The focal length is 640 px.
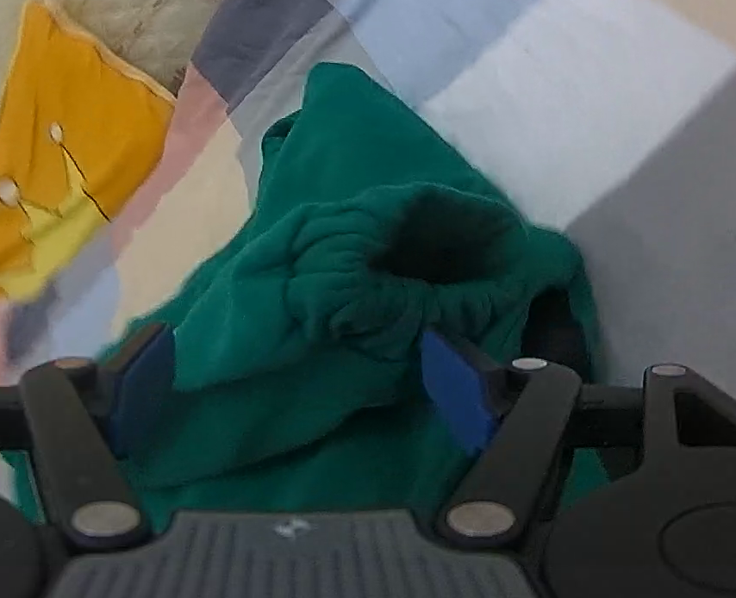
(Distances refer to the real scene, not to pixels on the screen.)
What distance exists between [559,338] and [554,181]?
0.120 meters

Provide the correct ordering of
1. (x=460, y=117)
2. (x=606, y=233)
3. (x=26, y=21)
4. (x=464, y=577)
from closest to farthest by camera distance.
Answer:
(x=464, y=577), (x=606, y=233), (x=460, y=117), (x=26, y=21)

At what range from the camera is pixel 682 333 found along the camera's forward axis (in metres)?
0.220

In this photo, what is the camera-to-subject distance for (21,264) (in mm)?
947

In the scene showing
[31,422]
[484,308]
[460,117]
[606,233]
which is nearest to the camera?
[31,422]

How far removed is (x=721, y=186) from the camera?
23.5cm

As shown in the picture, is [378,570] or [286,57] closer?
[378,570]

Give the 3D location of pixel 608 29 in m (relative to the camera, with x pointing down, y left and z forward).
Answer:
(-0.151, -0.146, 0.333)

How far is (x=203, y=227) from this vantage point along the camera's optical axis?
1.980ft

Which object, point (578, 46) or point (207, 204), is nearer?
point (578, 46)

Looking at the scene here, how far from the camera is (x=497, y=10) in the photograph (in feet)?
1.399

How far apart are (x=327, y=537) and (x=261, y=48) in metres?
0.659

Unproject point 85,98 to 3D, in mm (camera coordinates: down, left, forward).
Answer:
(-291, 422, 853)

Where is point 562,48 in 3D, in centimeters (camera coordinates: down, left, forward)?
(-14.8, -12.3, 35.8)

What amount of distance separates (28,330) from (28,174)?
0.260 meters

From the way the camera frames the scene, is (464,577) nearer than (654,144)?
Yes

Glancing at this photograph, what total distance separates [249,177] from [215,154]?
0.102m

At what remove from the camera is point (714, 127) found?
0.824 ft

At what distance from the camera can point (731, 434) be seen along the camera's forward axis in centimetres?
7.8

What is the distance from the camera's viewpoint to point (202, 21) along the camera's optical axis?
91.7cm

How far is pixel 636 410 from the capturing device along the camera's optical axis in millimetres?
90

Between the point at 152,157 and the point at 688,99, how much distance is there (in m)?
0.751

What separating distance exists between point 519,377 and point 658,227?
0.606 feet
